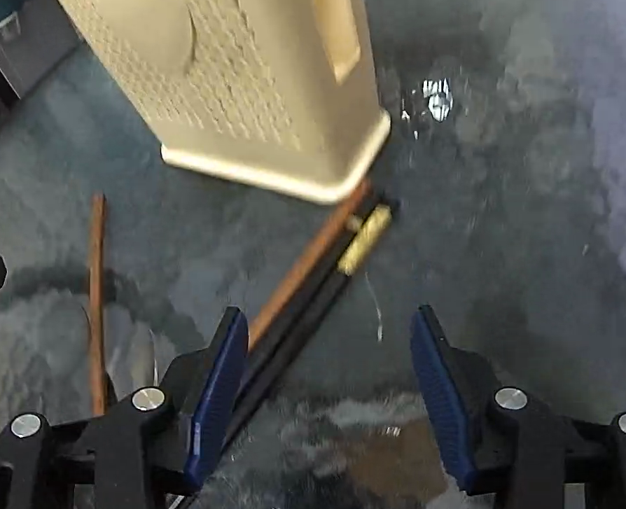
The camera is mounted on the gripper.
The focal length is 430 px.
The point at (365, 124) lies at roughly 20 centimeters from the camera.
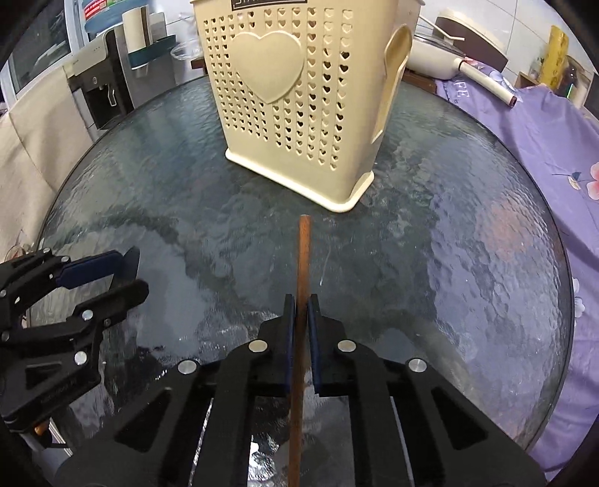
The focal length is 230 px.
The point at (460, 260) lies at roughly 15 centimeters from the camera.
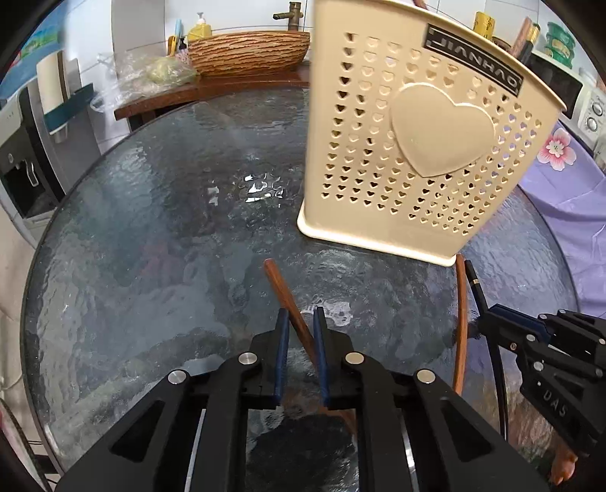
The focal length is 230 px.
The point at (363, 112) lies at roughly 9 centimeters from the camera.
